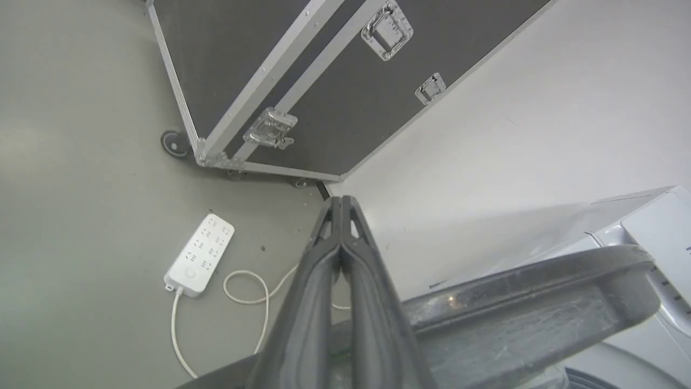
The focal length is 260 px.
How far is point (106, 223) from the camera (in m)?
0.613
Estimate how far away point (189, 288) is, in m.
0.630
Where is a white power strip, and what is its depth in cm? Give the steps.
Pixel: (188, 276)
Endpoints: (184, 247), (215, 268)
Size in pixels = sqrt((215 - 184)^2 + (268 - 247)^2) = 37 px
Actual size ≈ 9.7 cm
Depth = focal length * actual size / size in pixels = 260 * 9.7 / 37 = 68.2 cm
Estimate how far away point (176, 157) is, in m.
0.894
